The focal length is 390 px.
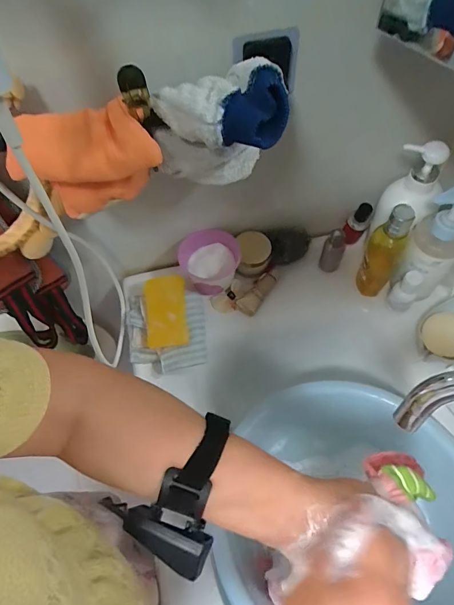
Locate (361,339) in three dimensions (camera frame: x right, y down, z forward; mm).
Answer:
(206, 57, 593)

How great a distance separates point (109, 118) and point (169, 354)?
305 millimetres

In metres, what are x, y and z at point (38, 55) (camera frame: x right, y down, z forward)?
(-0.199, -0.260, 0.407)

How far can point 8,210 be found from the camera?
41.2cm

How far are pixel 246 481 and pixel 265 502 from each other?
2.0cm

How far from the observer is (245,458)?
0.988 ft

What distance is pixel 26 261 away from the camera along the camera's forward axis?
1.559ft

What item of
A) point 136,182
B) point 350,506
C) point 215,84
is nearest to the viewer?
point 350,506

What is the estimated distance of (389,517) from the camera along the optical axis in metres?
0.286

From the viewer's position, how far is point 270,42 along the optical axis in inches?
14.09

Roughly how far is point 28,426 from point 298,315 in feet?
1.373

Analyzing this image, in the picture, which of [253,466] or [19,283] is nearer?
[253,466]

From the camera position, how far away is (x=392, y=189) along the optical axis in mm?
524

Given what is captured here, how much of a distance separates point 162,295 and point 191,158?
221 mm

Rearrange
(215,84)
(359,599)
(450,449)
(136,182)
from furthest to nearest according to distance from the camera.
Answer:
(450,449) → (136,182) → (215,84) → (359,599)

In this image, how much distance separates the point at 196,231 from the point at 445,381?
1.267 feet

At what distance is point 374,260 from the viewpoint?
21.73 inches

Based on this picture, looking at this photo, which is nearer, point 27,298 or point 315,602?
point 315,602

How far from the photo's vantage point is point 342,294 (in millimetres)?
597

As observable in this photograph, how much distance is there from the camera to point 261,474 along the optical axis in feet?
0.975

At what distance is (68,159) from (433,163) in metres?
0.414

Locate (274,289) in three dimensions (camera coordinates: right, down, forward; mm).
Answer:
(73, -20, 596)
